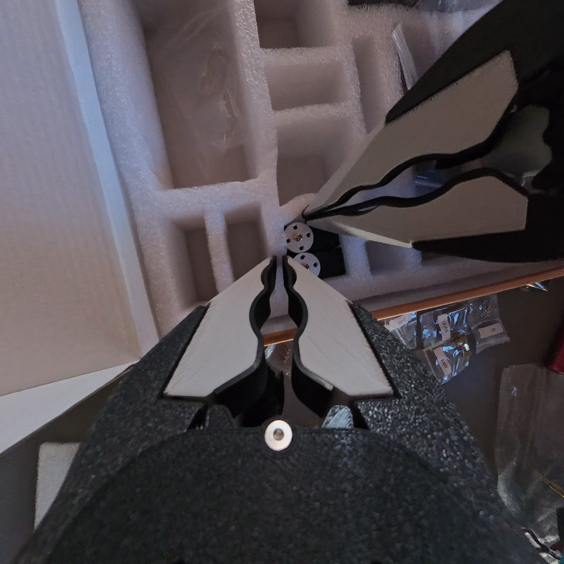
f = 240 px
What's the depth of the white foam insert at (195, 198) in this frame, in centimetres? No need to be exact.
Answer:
~14 centimetres.
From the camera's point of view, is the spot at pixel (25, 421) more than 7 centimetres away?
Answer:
Yes.
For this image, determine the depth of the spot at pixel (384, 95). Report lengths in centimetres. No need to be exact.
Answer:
~15 centimetres.
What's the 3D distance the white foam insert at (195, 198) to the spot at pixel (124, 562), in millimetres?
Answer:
~141 millimetres.
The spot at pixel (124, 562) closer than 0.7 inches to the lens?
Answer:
No.
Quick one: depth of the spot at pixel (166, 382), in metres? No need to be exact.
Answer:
~0.07 metres.
